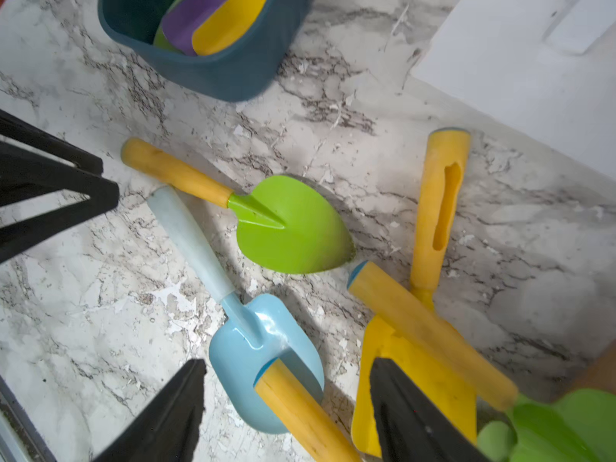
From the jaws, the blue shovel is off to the left as seen in the photo.
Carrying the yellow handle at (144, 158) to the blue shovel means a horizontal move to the right in the frame.
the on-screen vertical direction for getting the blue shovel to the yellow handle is up
